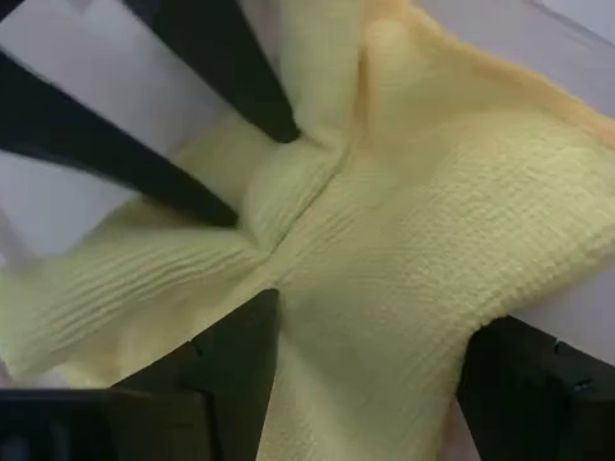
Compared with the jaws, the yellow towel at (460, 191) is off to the right.
